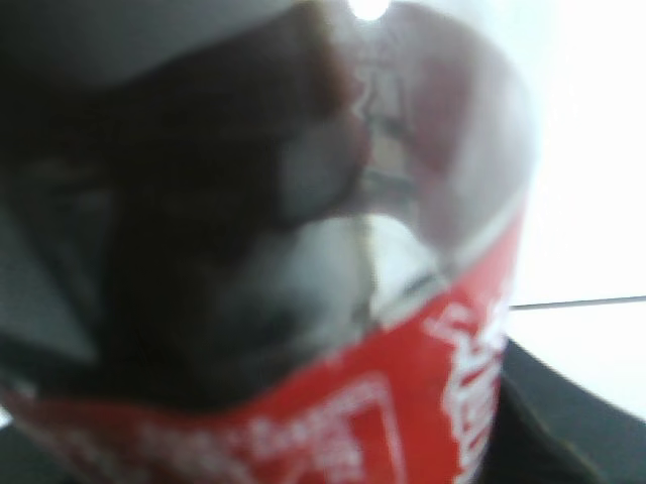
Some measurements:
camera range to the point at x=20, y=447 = 6.4 centimetres
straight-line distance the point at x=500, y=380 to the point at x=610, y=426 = 1.6 centimetres
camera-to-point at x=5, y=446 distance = 6.3 centimetres
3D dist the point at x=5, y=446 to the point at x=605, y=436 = 7.6 centimetres
